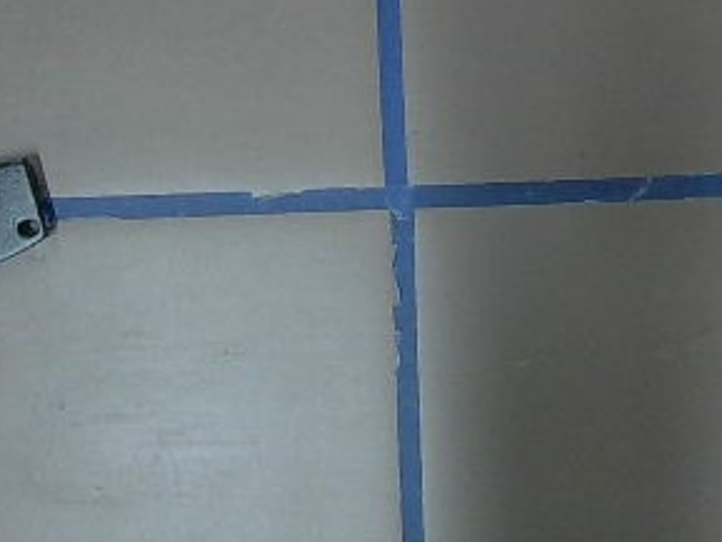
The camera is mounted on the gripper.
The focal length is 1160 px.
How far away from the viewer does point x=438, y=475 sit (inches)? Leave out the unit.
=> 20.2
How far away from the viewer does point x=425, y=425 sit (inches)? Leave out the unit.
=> 20.1
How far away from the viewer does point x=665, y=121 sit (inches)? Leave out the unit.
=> 19.3
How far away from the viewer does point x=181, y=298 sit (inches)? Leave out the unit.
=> 20.1
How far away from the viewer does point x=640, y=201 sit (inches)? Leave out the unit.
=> 19.5
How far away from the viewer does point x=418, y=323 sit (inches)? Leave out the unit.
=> 19.9
